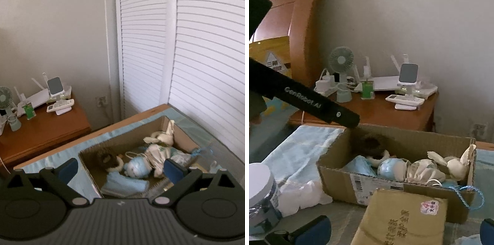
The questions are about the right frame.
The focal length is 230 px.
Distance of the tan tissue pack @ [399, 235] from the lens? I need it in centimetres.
Around 21.8 cm
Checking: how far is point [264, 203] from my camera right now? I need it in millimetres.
Around 298 mm
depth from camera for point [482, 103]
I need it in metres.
Around 0.935 m
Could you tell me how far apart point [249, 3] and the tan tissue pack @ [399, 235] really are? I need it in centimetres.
Around 26.1 cm
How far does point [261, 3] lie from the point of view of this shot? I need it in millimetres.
Around 162 mm
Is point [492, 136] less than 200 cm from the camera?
Yep
